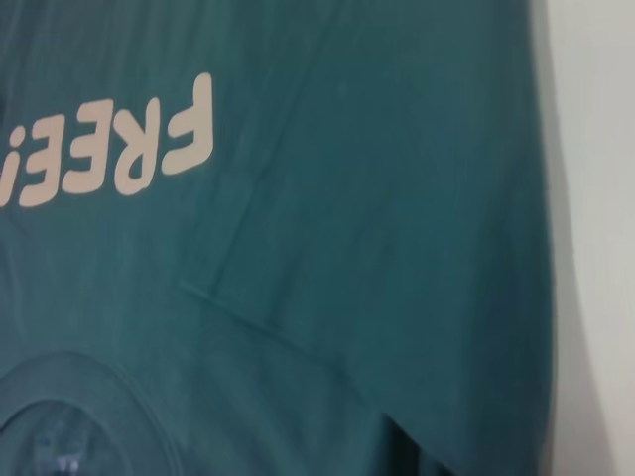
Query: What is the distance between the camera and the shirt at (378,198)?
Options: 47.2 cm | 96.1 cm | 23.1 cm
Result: 23.1 cm
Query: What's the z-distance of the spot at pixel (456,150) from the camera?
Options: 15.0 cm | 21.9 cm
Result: 21.9 cm
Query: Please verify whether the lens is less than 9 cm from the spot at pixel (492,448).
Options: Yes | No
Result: No
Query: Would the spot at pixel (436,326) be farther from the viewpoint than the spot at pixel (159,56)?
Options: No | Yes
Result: No
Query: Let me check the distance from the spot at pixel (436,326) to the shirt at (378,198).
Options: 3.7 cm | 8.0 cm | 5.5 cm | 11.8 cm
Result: 5.5 cm
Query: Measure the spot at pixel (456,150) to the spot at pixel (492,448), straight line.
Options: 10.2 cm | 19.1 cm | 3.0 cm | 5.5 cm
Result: 10.2 cm
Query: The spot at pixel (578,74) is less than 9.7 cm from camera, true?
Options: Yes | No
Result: No
